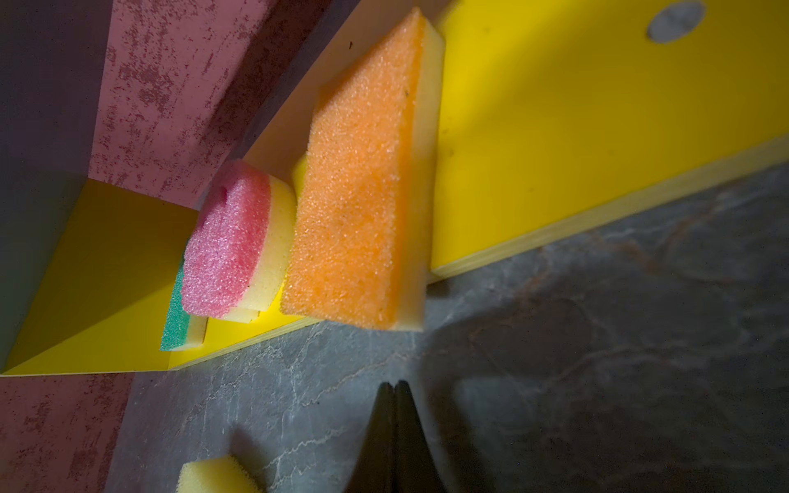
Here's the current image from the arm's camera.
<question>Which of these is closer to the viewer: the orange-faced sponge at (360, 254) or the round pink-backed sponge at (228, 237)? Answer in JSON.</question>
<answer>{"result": "orange-faced sponge"}</answer>
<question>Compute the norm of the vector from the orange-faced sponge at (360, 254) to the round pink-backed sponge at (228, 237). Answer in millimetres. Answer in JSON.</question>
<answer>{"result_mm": 102}</answer>
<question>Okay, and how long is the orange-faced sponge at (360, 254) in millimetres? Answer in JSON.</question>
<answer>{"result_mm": 112}</answer>
